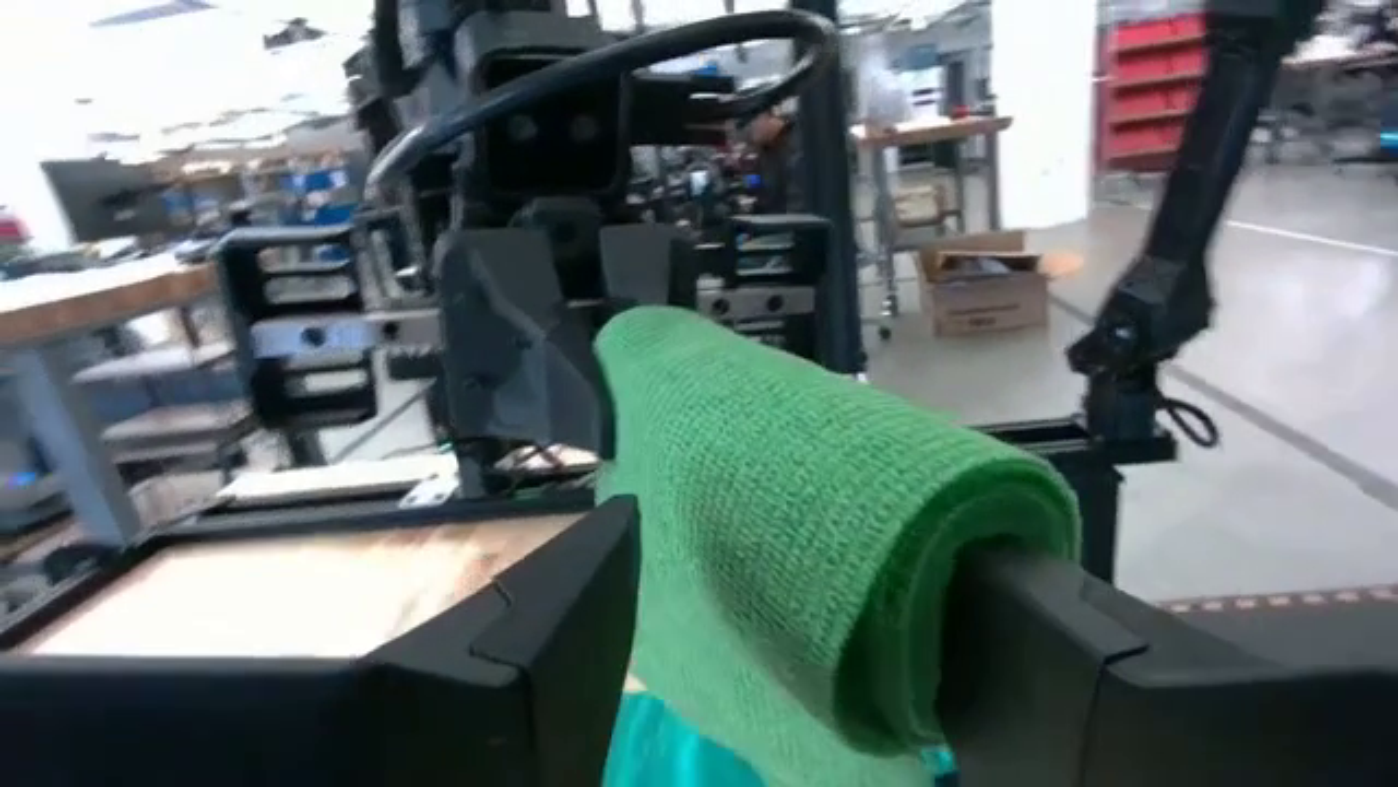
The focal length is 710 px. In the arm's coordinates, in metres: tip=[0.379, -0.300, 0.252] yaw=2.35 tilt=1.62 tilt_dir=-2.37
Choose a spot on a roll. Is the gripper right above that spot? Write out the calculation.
Roll: pixel (809, 503)
Going straight down, the gripper lands at: (768, 522)
Gap right in the image ≈ 0.004 m
Gap up in the image ≈ -0.016 m, ignoring height (the point only appears above the landing spot because of the viewpoint)
Image right, in the arm's axes = (cos(yaw), sin(yaw)) = (cos(2.35), sin(2.35)) = (-0.703, 0.711)
Image up, in the arm's axes = (-sin(yaw), cos(yaw)) = (-0.711, -0.703)
Move = gap right × image right + gap up × image up = 0.004 × (-0.703, 0.711) + (-0.016) × (-0.711, -0.703) = (0.009, 0.014) m
New position = tip + move = (0.379, -0.300) + (0.009, 0.014) = (0.388, -0.286) m
Length of the move = √(0.009² + 0.014²) = 0.017 m
Lined up (within 0.02 m)? 0.017 < 0.02, so yes
